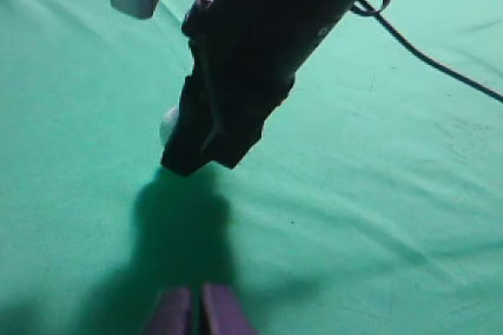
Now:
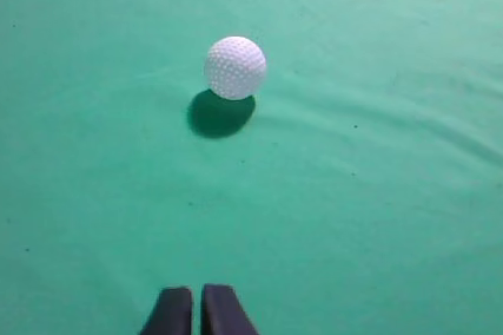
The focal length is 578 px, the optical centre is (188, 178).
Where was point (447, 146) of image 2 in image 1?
[371, 244]
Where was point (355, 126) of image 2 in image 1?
[292, 222]
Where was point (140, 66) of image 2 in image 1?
[96, 155]
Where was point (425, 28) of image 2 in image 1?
[356, 120]
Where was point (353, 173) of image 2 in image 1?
[290, 272]
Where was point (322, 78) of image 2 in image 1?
[263, 171]
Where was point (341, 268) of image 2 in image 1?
out of view
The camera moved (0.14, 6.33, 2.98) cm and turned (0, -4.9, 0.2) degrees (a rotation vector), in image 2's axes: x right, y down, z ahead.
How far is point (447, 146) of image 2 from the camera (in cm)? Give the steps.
In image 1: (371, 244)
Lens distortion: small
With the camera's turn undone = (371, 244) rotated by (0, 4.9, -0.2) degrees = (427, 245)
Shift in y = 245 - 146 = 99 px
Pixels from centre = 245 - 178 = 67 px
Depth = (focal length · move down - pixels from centre · move ahead) / shift = (578 · 6.33 - 67 · 2.98) / 99 = (3658.74 - 199.66) / 99 = 3459.08 / 99 = 34.9 cm
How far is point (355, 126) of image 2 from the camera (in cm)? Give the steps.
In image 1: (292, 222)
Lens distortion: small
With the camera's turn undone = (292, 222) rotated by (0, 4.9, -0.2) degrees = (344, 222)
Shift in y = 222 - 126 = 96 px
Pixels from centre = 222 - 178 = 44 px
Depth = (focal length · move down - pixels from centre · move ahead) / shift = (578 · 6.33 - 44 · 2.98) / 96 = (3658.74 - 131.12) / 96 = 3527.62 / 96 = 36.7 cm
